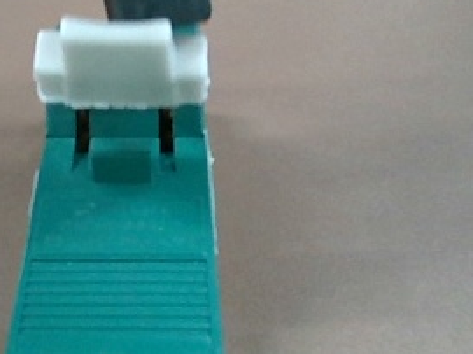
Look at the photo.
Question: Before I go further, how long is the white lever, in centimetres?
Answer: ~4.2 cm

Question: Set the gripper width for the white lever: how wide is it, in centimetres?
Answer: ~2.2 cm

Question: How far is the white lever at (116, 63) away from the load switch at (116, 293), in centimetres?
Answer: ~5.2 cm

Question: What's the depth of the white lever in this frame, in centimetres?
Answer: ~15.7 cm

